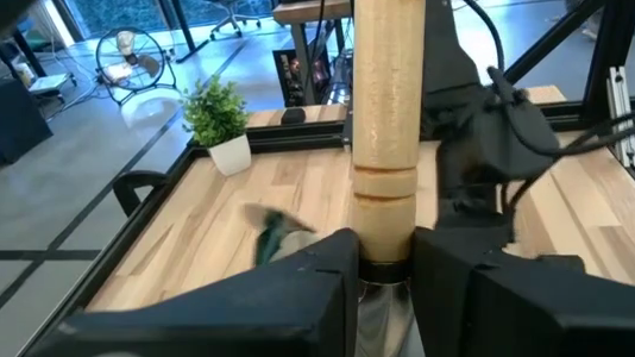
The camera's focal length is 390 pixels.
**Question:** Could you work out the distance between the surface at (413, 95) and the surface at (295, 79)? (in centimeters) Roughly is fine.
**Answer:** 247 cm.

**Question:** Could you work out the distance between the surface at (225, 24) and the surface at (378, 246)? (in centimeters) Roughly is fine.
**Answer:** 465 cm.

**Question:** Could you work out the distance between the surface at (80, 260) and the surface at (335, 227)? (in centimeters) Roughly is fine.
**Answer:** 183 cm.

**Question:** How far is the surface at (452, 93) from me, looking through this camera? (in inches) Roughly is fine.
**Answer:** 12 in.

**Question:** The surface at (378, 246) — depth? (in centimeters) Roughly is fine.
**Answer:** 10 cm.

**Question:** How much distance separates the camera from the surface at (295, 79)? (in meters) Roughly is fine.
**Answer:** 2.49 m.

